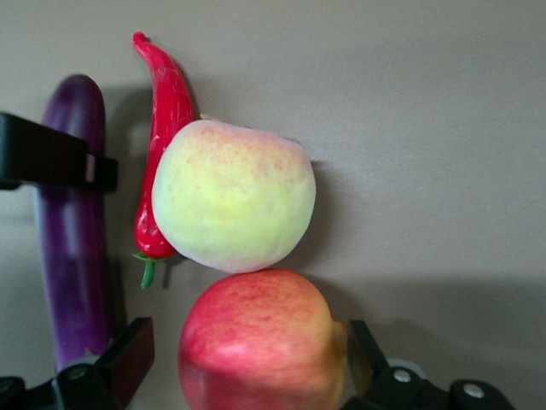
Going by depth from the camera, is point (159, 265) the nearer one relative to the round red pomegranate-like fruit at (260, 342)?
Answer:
no
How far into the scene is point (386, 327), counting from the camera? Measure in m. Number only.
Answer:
0.181
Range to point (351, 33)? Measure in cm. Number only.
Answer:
19.9
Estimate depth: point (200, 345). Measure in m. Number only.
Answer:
0.137
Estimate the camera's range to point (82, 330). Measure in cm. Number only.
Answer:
19.8
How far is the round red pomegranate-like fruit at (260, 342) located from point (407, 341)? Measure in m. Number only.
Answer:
0.092
